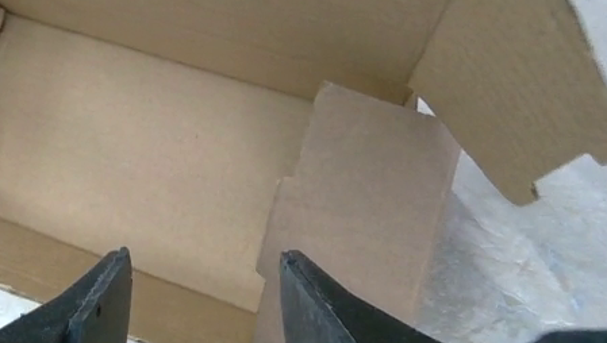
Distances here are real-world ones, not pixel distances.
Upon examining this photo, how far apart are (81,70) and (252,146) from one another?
0.082 m

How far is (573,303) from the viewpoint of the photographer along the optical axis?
224mm

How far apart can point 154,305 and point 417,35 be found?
0.437 feet

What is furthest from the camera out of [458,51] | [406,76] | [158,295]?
[158,295]

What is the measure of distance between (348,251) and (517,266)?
8.7cm

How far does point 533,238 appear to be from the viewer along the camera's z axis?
228mm

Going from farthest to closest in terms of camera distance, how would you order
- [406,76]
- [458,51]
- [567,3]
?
[406,76] > [458,51] > [567,3]

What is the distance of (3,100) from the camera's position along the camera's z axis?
240 millimetres

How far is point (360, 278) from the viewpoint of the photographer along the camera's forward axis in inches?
6.76

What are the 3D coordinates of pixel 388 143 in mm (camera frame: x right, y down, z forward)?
(23, -8, 172)

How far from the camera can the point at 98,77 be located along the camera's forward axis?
9.54 inches

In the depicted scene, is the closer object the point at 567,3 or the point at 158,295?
the point at 567,3

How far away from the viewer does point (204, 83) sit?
0.799 ft

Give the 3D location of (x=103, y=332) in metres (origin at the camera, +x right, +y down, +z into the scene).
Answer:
(-0.036, 0.029, 0.103)

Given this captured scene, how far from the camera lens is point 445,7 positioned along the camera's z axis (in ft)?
0.472

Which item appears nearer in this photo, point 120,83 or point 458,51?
point 458,51

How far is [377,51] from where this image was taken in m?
0.177

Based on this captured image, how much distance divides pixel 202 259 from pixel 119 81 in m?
0.084

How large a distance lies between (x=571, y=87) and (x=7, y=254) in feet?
0.626

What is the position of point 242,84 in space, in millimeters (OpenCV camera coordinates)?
(-26, -36, 243)

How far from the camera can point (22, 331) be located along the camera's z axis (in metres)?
0.086

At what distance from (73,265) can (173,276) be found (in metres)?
0.042

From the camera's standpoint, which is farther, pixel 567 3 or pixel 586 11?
pixel 586 11
